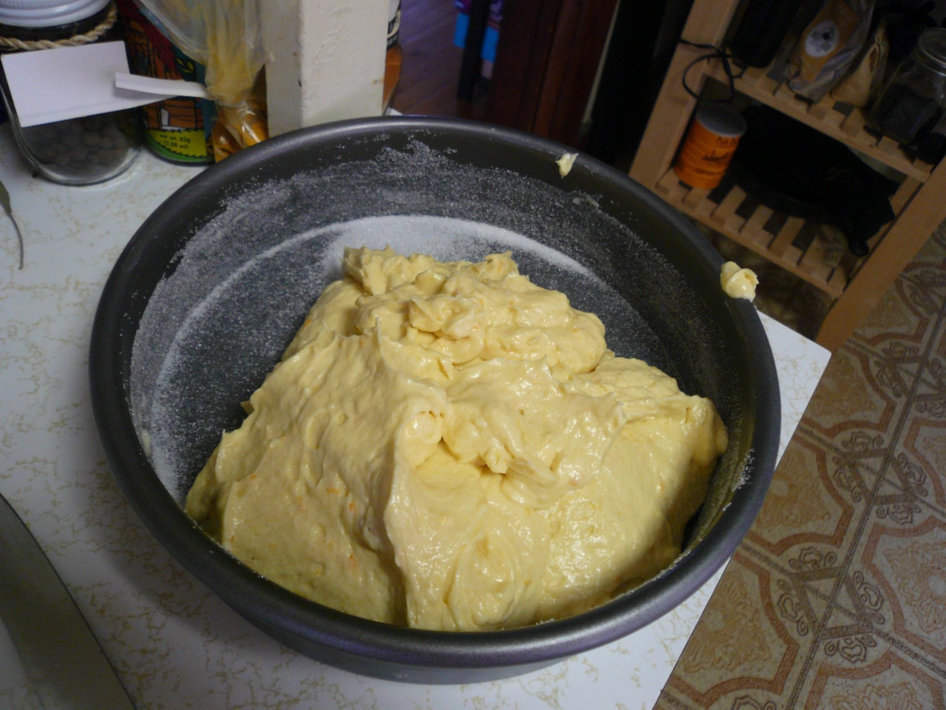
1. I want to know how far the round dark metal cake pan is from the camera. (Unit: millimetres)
362 millimetres
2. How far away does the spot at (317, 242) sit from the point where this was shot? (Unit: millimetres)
374 millimetres
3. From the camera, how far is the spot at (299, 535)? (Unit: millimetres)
297 millimetres
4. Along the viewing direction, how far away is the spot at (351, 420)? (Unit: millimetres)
302 millimetres
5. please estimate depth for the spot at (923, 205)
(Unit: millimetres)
526 millimetres
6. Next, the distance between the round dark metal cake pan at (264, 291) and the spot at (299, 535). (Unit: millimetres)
108 millimetres
